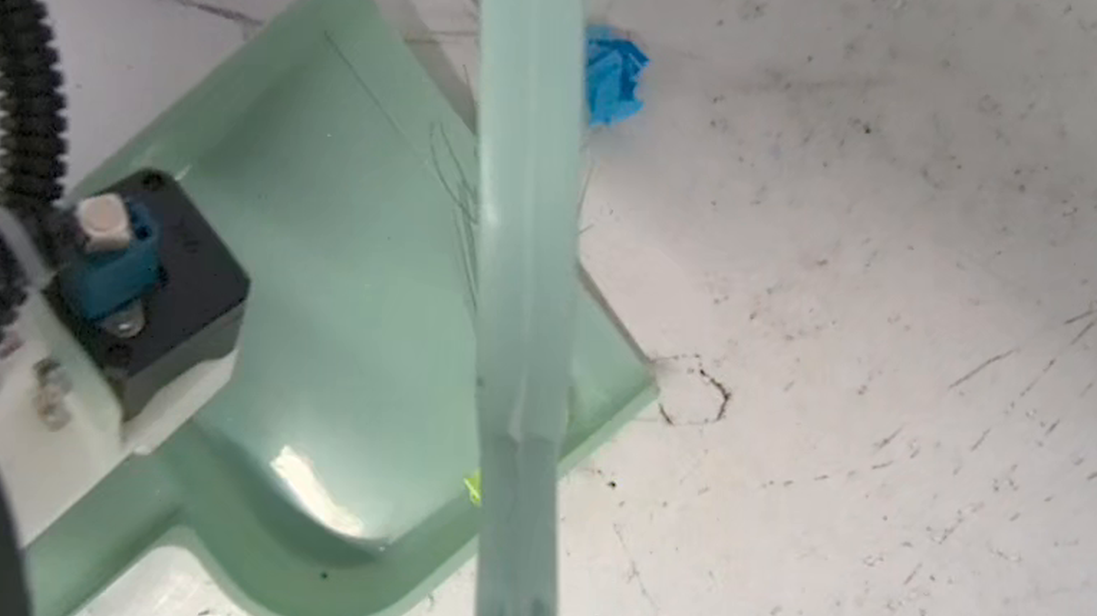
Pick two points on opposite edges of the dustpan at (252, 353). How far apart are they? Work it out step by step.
Actual size ≈ 15.8 cm
Edge pixels: (252, 40), (252, 612)
Apparent size = 612 - 40 = 572 px
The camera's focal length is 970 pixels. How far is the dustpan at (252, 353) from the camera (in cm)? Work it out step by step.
Depth = focal length · actual size / apparent size = 970 · 15.8 / 572 = 26.8 cm
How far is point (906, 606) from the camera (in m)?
0.284
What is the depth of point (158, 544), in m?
0.269
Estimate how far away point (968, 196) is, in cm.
28.6
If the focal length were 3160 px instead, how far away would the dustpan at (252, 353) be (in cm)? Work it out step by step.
Depth = focal length · actual size / apparent size = 3160 · 15.8 / 572 = 87.3 cm
